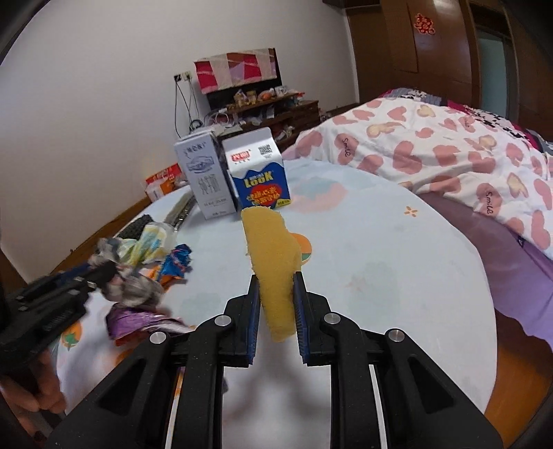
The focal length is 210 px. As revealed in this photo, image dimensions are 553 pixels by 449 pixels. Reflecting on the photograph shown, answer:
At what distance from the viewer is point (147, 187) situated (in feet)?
5.147

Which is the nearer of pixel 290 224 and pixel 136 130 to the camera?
pixel 290 224

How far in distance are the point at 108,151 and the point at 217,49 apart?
1465 millimetres

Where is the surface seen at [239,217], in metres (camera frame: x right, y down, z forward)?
(-0.050, -0.013, 0.314)

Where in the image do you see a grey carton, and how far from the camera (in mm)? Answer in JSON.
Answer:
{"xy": [204, 176], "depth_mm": 286}

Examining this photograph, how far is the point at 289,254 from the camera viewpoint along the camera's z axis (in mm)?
119

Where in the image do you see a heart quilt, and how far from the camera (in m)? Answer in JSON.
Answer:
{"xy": [449, 152], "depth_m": 0.482}

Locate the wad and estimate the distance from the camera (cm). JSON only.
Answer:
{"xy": [135, 290], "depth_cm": 16.5}

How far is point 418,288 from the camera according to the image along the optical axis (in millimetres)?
162

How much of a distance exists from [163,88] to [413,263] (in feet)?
7.131

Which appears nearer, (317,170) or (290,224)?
(290,224)

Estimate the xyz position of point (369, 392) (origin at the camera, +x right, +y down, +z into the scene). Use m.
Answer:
(0.026, 0.044, 0.040)

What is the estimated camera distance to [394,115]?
0.799 meters

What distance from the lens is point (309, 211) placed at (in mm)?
287

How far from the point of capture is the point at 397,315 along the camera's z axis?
0.496ft

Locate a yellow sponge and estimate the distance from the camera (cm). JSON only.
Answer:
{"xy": [270, 242], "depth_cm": 12.3}

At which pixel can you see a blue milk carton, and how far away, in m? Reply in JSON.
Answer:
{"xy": [259, 176], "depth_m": 0.282}

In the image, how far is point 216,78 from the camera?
1.603m

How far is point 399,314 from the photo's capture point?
0.151 meters

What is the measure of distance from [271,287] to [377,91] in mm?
4125

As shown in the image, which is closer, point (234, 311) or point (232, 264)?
point (234, 311)

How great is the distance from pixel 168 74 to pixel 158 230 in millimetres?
1998
